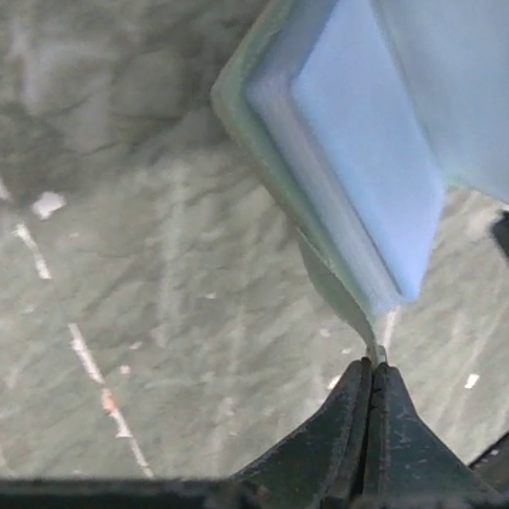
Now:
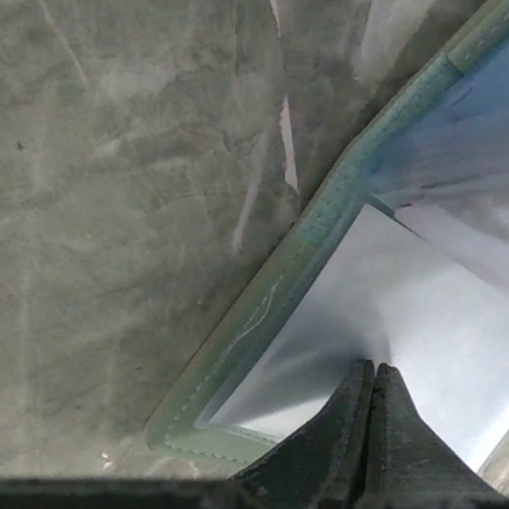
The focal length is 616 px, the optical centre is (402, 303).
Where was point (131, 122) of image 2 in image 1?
out of view
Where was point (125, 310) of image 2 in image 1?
out of view
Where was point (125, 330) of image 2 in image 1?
out of view
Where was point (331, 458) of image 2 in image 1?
on the gripper
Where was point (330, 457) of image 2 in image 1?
on the gripper
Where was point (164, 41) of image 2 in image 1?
out of view
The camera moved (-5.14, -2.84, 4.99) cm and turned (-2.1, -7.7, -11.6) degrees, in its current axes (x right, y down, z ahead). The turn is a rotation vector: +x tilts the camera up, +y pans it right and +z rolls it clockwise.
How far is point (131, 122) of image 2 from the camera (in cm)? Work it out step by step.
Match in image 1: out of view, so can't triangulate
Estimated depth: about 9.6 cm
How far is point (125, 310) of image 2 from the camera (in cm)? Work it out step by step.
Match in image 1: out of view, so can't triangulate
Estimated depth: about 11.4 cm
